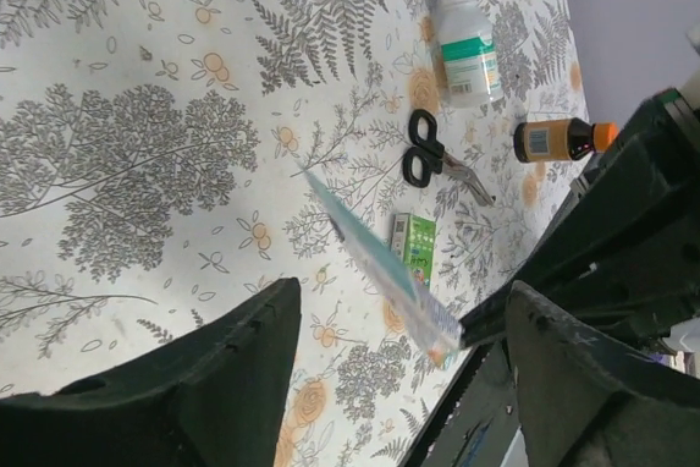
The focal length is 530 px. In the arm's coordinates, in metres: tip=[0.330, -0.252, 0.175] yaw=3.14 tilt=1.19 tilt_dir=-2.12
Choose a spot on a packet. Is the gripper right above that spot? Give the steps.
Packet: at (375, 258)
Where the gripper would land: (127, 270)
Error right in the picture ≈ 0.021 m
Error up in the picture ≈ 0.008 m
Picture right, in the arm's axes = (cos(yaw), sin(yaw)) = (cos(3.14), sin(3.14)) = (-1.000, 0.002)
Picture up, in the arm's axes = (-sin(yaw), cos(yaw)) = (-0.002, -1.000)
Move = error right × picture right + error up × picture up = 0.021 × (-1.000, 0.002) + 0.008 × (-0.002, -1.000) = (-0.021, -0.008) m
New position = tip + move = (0.330, -0.252) + (-0.021, -0.008) = (0.309, -0.260) m
Distance to move = √((-0.021)² + (-0.008)²) = 0.022 m
Lined up (within 0.02 m)? 0.022 ≥ 0.02, so no
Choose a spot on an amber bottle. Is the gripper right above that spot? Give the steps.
Amber bottle: at (552, 141)
Where the gripper would land: (127, 270)
Error right in the picture ≈ 0.407 m
Error up in the picture ≈ 0.121 m
Picture right, in the arm's axes = (cos(yaw), sin(yaw)) = (cos(3.14), sin(3.14)) = (-1.000, 0.002)
Picture up, in the arm's axes = (-sin(yaw), cos(yaw)) = (-0.002, -1.000)
Move = error right × picture right + error up × picture up = 0.407 × (-1.000, 0.002) + 0.121 × (-0.002, -1.000) = (-0.407, -0.120) m
New position = tip + move = (0.330, -0.252) + (-0.407, -0.120) = (-0.077, -0.372) m
Distance to move = √((-0.407)² + (-0.120)²) = 0.424 m
Lined up (within 0.02 m)? 0.424 ≥ 0.02, so no
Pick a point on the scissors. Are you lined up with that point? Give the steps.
Scissors: at (436, 158)
Where the gripper would land: (127, 270)
Error right in the picture ≈ 0.249 m
Error up in the picture ≈ 0.085 m
Picture right, in the arm's axes = (cos(yaw), sin(yaw)) = (cos(3.14), sin(3.14)) = (-1.000, 0.002)
Picture up, in the arm's axes = (-sin(yaw), cos(yaw)) = (-0.002, -1.000)
Move = error right × picture right + error up × picture up = 0.249 × (-1.000, 0.002) + 0.085 × (-0.002, -1.000) = (-0.249, -0.085) m
New position = tip + move = (0.330, -0.252) + (-0.249, -0.085) = (0.081, -0.337) m
Distance to move = √((-0.249)² + (-0.085)²) = 0.263 m
Lined up (within 0.02 m)? 0.263 ≥ 0.02, so no
